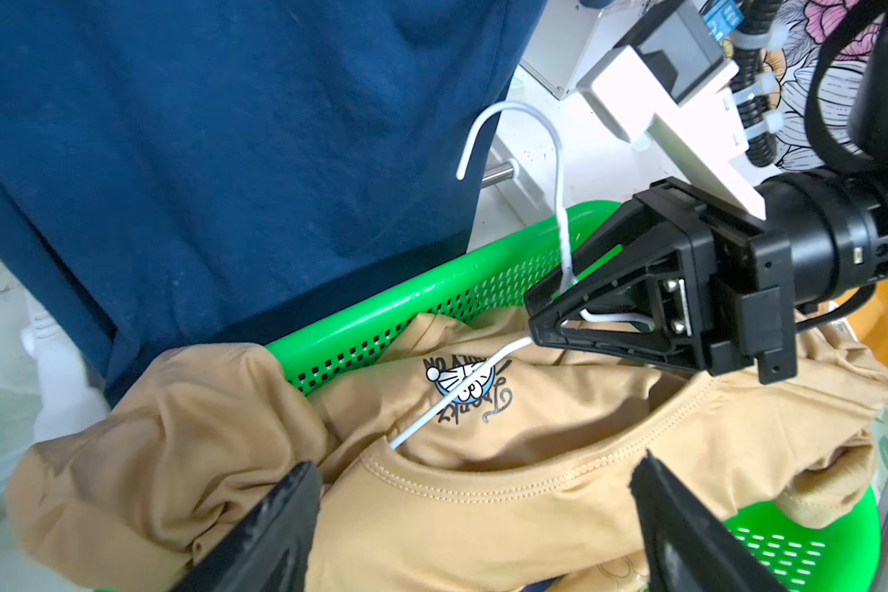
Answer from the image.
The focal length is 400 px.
Q: how far is the basket seen at (485, 280) in front of gripper along the direction its pointing
A: 17.7 centimetres
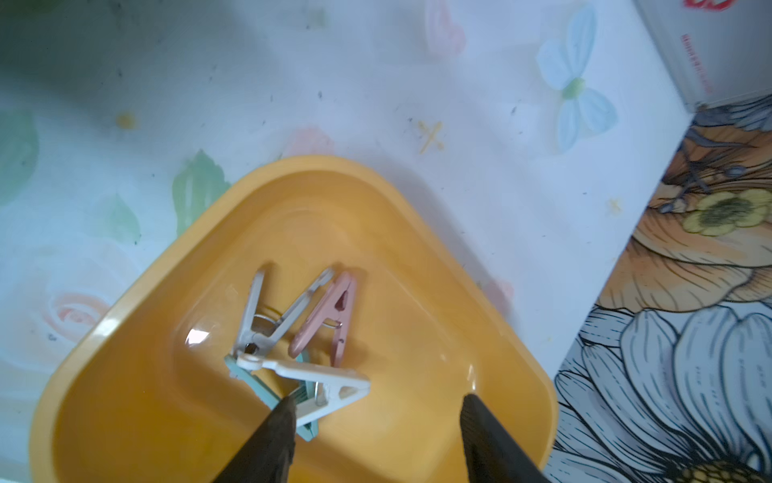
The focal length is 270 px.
Q: how far is the yellow bin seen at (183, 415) in front of gripper along the direction its pointing
A: 3.3 centimetres
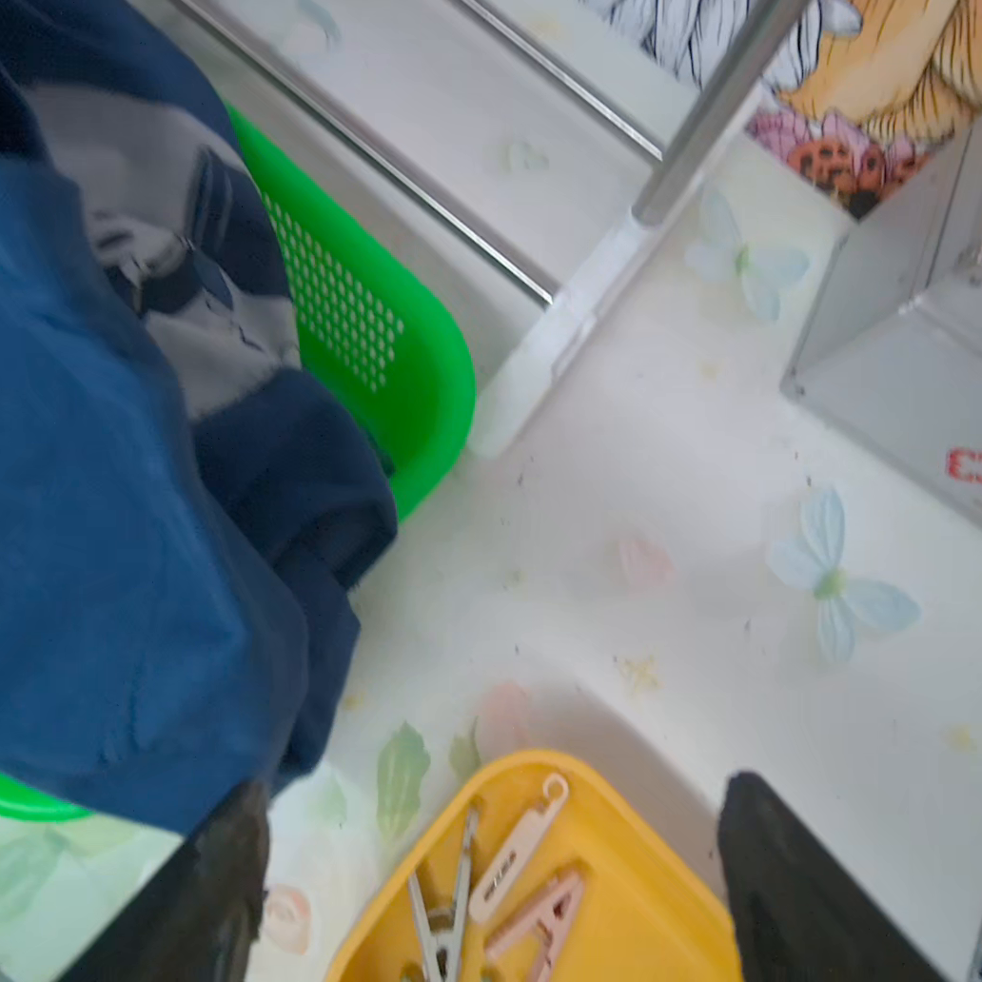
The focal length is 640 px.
Q: how far is the peach clothespin seen at (547, 916) in front of gripper along the direction its pointing
A: 12.7 centimetres
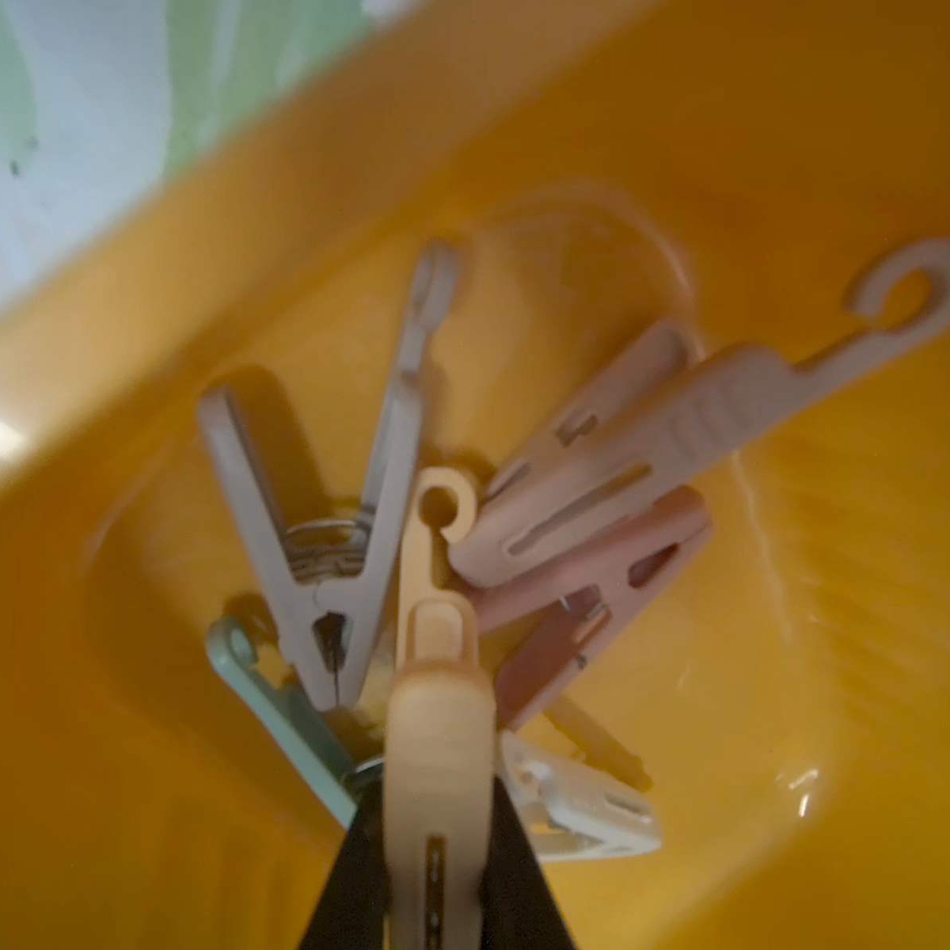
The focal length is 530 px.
Q: how far is the peach clothespin seen at (611, 575) in front of gripper along the direction its pointing
A: 2.8 centimetres
